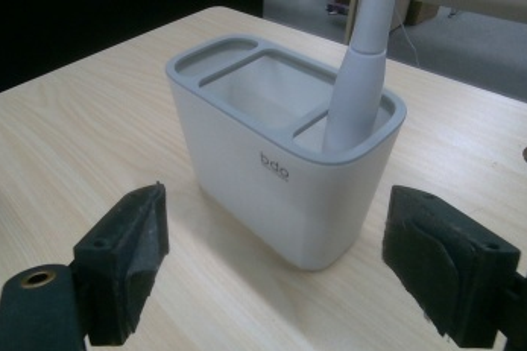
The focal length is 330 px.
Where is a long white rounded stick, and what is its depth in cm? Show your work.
Position in the image: (354, 104)
Edge pixels: (338, 71), (383, 81)
Apparent size = √((383 − 338)² + (81 − 71)²) = 46 px
Physical size ≈ 2.0 cm
Distance = focal length × physical size / apparent size = 330 × 2.0 / 46 = 14.3 cm
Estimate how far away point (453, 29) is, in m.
1.754
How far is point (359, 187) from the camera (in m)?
0.176
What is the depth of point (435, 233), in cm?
7.7
